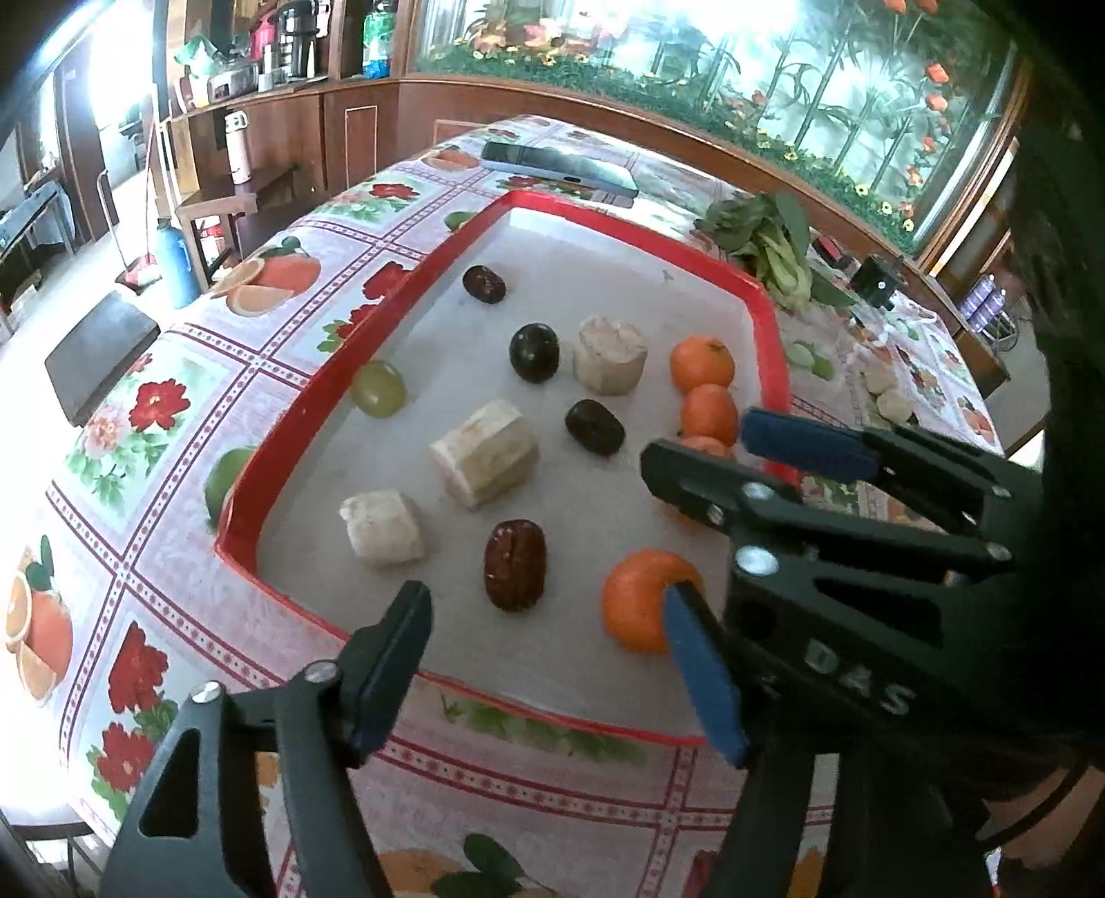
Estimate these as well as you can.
Q1. To slide the green grape at x=378, y=391 to the horizontal centre of the photo, which way should it move, right or left?
1: right
2: left
A1. 1

Q2. First claim: the green grape at x=378, y=391 is closer to the camera than the smartphone. Second claim: the smartphone is closer to the camera than the green grape at x=378, y=391. Which should be accepted, the second claim or the first claim?
1: the first claim
2: the second claim
A2. 1

Q3. Suppose one were moved onto the camera's line of sight to the other, both keeping their distances. Which of the brown date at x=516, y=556 or the smartphone would do the blocking?
1: the smartphone
2: the brown date
A3. 2

